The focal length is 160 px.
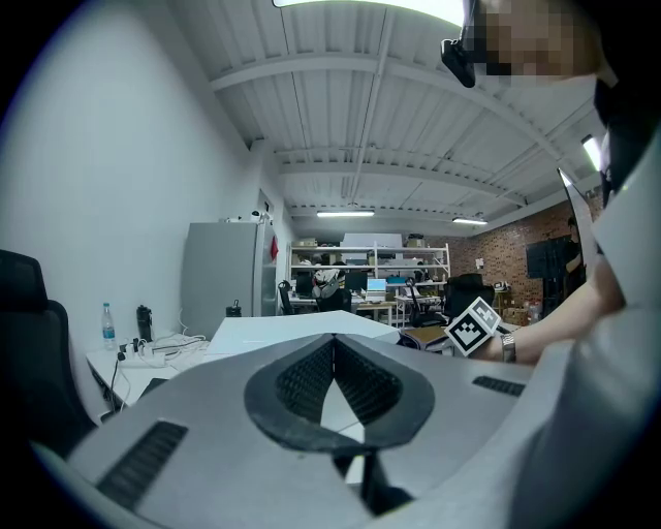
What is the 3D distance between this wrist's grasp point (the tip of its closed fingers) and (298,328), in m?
0.34

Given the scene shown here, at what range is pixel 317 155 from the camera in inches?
81.37

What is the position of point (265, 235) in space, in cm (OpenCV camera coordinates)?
(-42.1, -15.6, 94.6)

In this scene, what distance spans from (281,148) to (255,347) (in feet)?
7.99

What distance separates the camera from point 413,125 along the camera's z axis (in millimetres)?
1401

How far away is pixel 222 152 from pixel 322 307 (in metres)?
1.99

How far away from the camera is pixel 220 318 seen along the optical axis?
791 millimetres

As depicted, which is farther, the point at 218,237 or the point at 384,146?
the point at 384,146

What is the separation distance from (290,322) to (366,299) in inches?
96.67

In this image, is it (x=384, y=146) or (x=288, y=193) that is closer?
(x=384, y=146)

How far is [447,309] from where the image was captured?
2.86 meters

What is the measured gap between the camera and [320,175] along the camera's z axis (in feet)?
7.48

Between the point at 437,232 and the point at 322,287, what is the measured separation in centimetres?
391.6

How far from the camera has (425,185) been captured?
2.58 metres

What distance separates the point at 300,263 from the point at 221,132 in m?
2.83

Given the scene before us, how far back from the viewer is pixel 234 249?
33.91 inches

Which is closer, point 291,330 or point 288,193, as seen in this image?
point 291,330

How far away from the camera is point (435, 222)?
3890mm

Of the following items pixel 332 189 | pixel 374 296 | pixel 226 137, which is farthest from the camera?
pixel 332 189

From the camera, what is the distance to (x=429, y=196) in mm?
2963

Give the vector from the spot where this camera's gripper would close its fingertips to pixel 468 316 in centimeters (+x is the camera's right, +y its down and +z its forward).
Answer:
(23.0, 4.7, 10.2)

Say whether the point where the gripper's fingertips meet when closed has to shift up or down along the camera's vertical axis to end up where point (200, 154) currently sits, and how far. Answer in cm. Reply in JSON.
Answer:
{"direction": "up", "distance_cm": 89.6}

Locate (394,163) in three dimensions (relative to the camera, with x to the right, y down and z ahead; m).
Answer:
(0.985, -1.521, 2.158)

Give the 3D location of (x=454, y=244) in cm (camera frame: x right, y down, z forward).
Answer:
(383.3, -46.8, 412.3)

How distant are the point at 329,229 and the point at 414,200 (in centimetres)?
220.0

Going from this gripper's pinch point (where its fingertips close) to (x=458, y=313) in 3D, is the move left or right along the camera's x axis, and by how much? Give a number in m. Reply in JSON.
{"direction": "right", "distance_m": 1.386}

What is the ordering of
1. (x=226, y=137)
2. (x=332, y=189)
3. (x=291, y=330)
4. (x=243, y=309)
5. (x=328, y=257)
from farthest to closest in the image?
(x=328, y=257) > (x=332, y=189) > (x=226, y=137) > (x=243, y=309) > (x=291, y=330)
